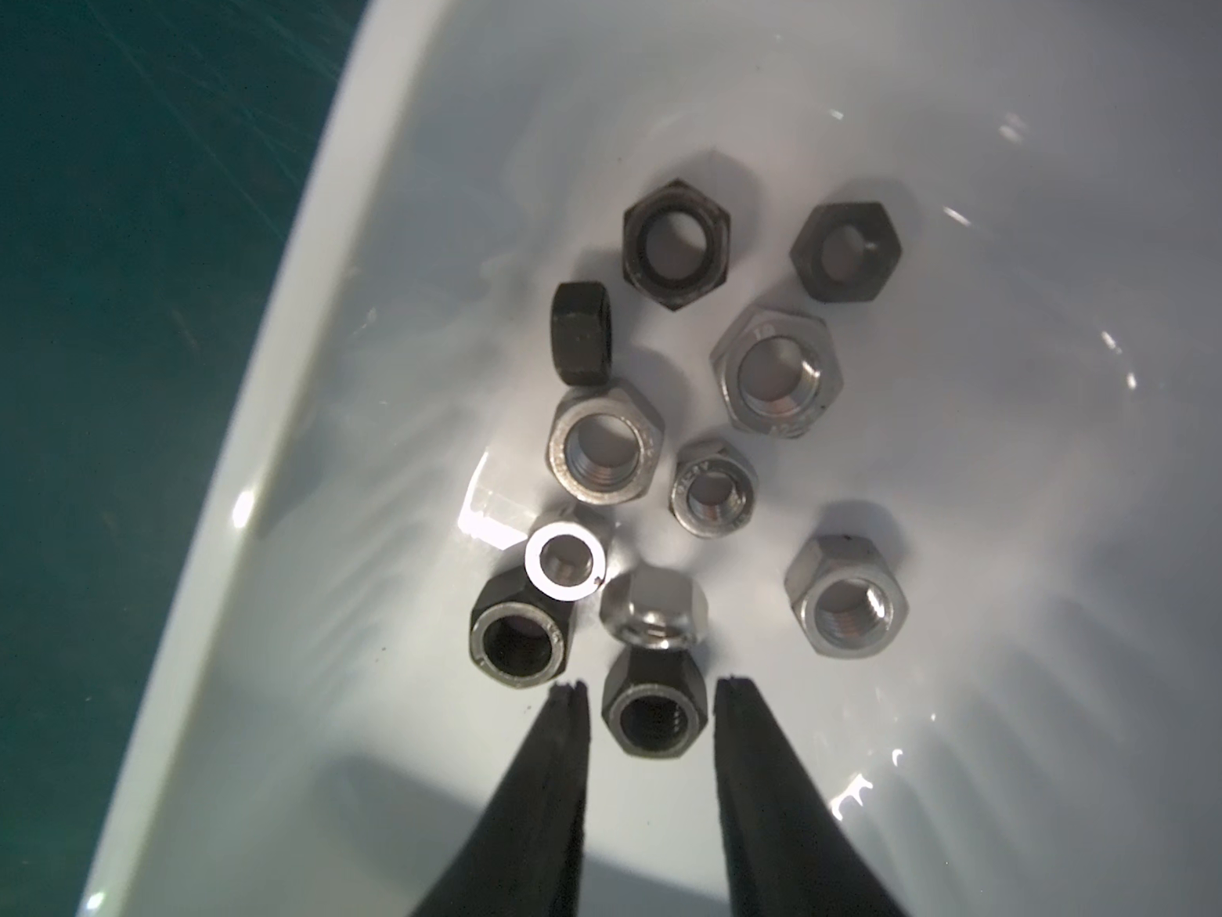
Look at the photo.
Comparing the dull black nut at x=582, y=301 and the silver nut at x=842, y=589, the physically smaller object is the dull black nut.
Since the dull black nut at x=582, y=301 won't move, the silver nut at x=842, y=589 must go to the left in the image to meet it.
Vertical direction in the photo, the dull black nut at x=582, y=301 to the silver nut at x=842, y=589: down.
